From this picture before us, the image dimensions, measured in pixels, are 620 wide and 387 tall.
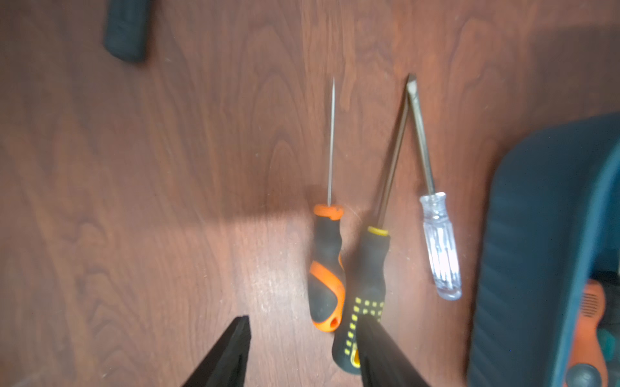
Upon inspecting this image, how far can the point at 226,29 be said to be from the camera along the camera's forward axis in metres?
0.14

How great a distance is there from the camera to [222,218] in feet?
0.51

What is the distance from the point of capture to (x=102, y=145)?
0.469 ft

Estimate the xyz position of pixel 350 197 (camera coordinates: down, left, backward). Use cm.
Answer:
(0.2, -3.2, -15.9)

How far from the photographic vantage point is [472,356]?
0.17 metres

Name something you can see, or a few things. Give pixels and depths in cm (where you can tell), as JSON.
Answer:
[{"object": "clear-handled screwdriver", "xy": [439, 244]}, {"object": "black-and-yellow screwdriver", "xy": [366, 284], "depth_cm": 14.8}, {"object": "orange-and-black screwdriver", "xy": [327, 267], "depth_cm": 14.7}]

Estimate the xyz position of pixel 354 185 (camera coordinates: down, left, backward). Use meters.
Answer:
(-0.006, -0.034, -0.158)

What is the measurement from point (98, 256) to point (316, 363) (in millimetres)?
184

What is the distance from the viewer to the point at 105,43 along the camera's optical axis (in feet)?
0.39

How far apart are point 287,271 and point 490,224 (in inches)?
6.10

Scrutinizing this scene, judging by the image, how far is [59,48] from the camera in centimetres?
13.2

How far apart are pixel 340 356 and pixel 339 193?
10.6 centimetres

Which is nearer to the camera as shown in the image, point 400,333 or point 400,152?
point 400,152

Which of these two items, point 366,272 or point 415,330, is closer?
point 366,272

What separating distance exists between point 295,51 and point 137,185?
137mm

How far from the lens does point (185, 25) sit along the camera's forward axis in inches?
5.29

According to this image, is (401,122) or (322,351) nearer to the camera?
(401,122)

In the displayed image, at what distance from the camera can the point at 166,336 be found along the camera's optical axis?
16.9 cm
